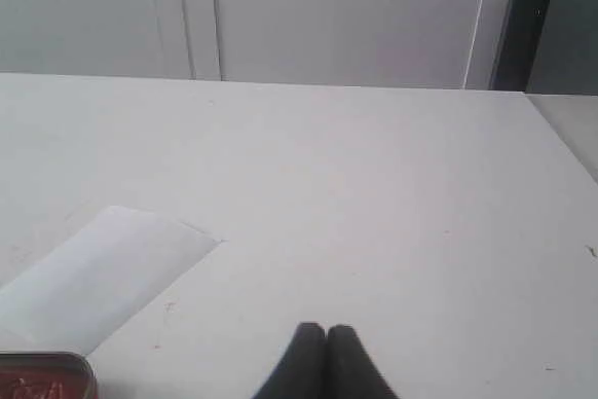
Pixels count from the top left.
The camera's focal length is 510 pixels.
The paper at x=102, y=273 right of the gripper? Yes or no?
No.

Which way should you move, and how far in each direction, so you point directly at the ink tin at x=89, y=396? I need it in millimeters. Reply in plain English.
124 mm left and 104 mm down in the end effector's frame.

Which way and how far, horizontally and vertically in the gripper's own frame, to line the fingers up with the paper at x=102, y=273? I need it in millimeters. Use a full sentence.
It's 160 mm left and 87 mm down in the gripper's frame.

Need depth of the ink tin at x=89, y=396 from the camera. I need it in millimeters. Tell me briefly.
267 mm.

